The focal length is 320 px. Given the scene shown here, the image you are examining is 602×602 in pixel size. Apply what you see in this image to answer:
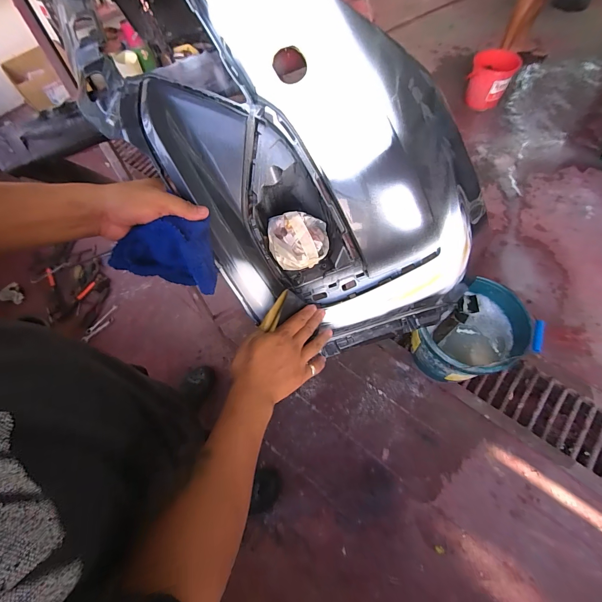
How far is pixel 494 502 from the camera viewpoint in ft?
3.462

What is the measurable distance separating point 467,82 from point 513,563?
2433 millimetres

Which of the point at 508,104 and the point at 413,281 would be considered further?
the point at 508,104

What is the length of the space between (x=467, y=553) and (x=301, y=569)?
52.4 cm

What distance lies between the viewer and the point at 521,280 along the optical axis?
1415mm

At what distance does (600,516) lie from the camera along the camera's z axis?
3.479 feet

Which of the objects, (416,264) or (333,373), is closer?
(416,264)

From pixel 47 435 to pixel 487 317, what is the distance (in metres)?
1.176

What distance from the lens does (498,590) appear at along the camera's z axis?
3.201 feet

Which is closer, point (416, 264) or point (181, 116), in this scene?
point (181, 116)

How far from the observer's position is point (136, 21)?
1235 mm

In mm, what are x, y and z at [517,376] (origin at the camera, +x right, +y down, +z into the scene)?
(846, 294, 1253)

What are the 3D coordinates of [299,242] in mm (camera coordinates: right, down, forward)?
(-2, -85, 467)

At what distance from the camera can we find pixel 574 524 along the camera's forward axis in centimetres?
103.7

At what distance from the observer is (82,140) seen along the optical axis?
45.8 cm

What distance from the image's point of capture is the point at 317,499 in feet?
3.620

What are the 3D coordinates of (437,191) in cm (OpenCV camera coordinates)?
(28.7, -23.0, 67.3)

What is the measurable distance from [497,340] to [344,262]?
82.4 cm

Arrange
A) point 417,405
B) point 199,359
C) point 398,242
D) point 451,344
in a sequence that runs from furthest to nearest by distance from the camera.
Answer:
point 199,359, point 417,405, point 451,344, point 398,242

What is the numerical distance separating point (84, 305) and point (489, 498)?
5.991 ft

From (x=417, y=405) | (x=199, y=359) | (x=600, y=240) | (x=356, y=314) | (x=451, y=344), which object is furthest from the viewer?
(x=600, y=240)

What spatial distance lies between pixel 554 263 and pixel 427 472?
1.125m

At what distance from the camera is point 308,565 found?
1.003m
